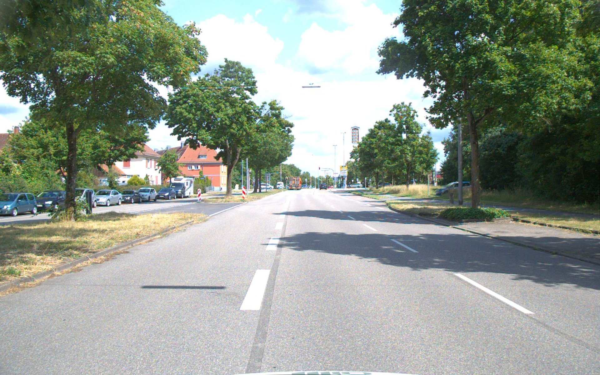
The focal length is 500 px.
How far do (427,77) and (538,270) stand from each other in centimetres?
1652

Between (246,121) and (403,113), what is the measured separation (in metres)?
32.8

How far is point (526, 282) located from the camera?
8.64 meters

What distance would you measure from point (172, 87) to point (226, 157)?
36811 mm

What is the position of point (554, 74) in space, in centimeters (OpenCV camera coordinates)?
(962, -403, 1946)

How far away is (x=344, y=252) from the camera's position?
1223cm

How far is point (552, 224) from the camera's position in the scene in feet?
60.8

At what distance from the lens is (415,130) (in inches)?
2887

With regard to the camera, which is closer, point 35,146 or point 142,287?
point 142,287

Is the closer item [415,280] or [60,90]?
[415,280]

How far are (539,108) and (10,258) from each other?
57.4ft

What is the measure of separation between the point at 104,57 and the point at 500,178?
132 feet

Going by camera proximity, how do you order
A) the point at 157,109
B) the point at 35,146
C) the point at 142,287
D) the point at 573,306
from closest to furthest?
the point at 573,306 → the point at 142,287 → the point at 157,109 → the point at 35,146

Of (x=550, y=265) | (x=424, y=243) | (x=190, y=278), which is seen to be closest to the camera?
(x=190, y=278)

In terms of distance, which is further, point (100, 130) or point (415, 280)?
point (100, 130)

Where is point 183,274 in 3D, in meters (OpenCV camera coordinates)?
(-2.17, 1.54, 9.05)

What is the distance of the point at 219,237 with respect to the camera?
15691 millimetres

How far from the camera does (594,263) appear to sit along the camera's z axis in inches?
423

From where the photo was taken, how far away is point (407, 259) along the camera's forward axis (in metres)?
11.3

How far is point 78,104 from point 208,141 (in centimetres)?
2647

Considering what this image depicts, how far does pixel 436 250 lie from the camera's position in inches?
503

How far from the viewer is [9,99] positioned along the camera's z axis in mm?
20414

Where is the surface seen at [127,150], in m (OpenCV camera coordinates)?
(-19.89, -3.61, 56.39)
